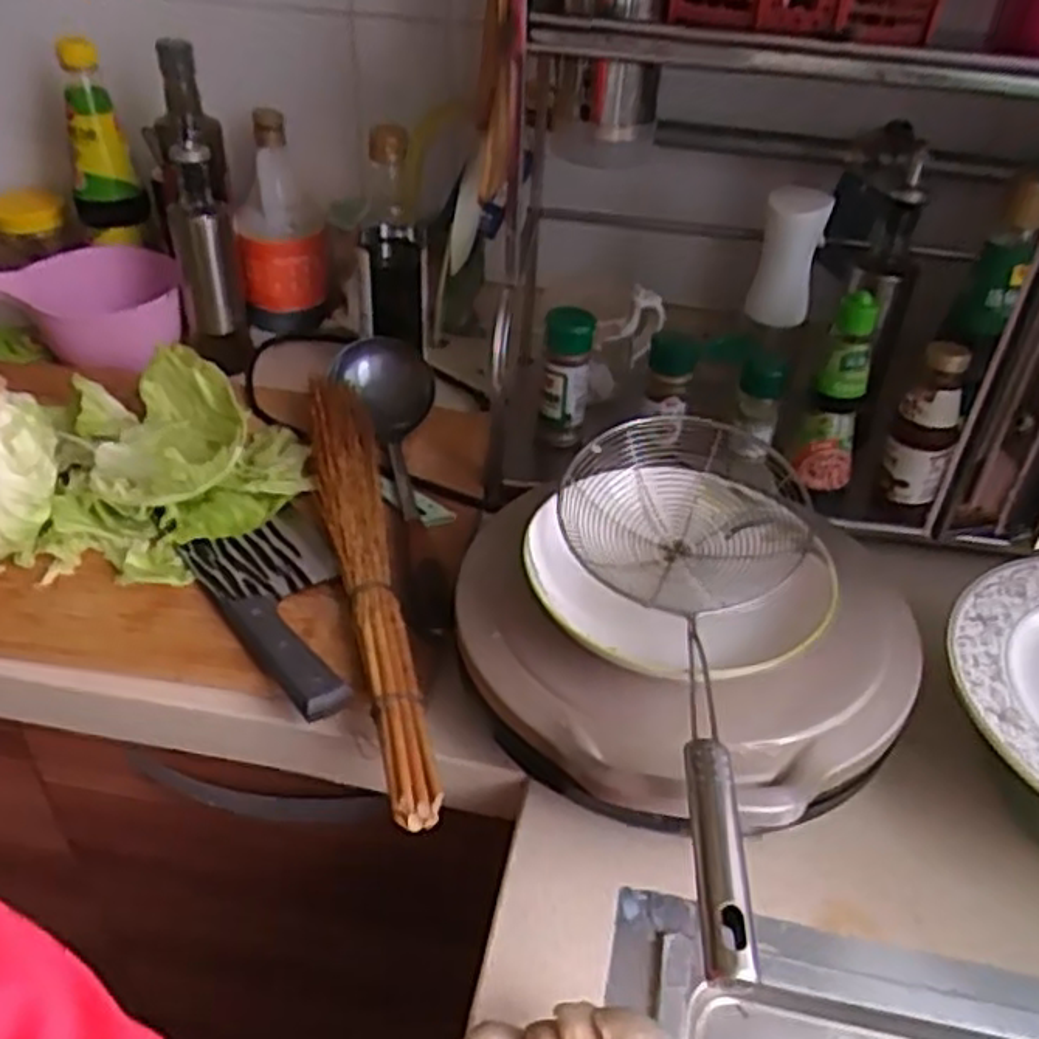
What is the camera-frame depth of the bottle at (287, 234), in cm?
99.6
